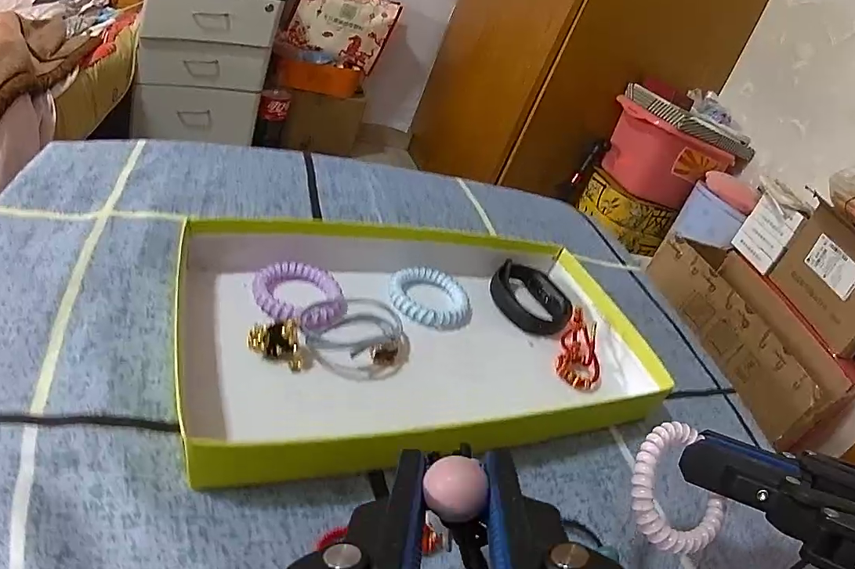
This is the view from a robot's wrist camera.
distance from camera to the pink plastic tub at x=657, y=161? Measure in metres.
1.022
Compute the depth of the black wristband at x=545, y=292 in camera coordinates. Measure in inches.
13.7
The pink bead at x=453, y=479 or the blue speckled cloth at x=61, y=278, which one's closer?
pink bead
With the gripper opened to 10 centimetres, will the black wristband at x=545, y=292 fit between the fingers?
Yes.
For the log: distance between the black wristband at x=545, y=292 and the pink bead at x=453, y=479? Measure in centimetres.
26.0
